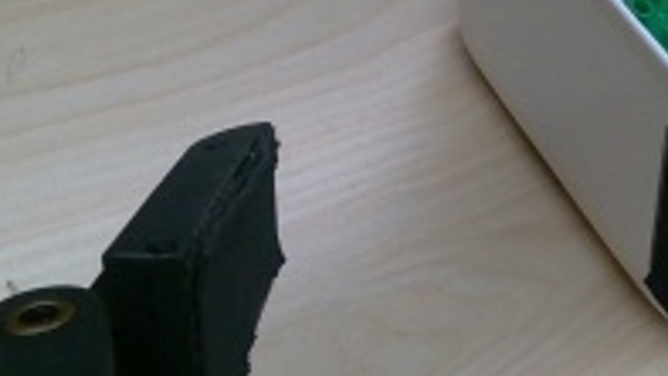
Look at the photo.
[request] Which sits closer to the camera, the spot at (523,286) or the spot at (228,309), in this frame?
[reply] Going with the spot at (228,309).
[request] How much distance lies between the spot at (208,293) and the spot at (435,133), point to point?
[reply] About 19.5cm.
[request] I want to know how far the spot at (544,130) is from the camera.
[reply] About 24.0cm from the camera.
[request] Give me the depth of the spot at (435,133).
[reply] 26.2cm from the camera.
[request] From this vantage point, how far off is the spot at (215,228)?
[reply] Around 7.9cm.
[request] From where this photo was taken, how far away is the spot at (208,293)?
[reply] Roughly 7.7cm from the viewpoint.
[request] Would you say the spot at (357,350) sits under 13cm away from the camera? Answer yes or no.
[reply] No
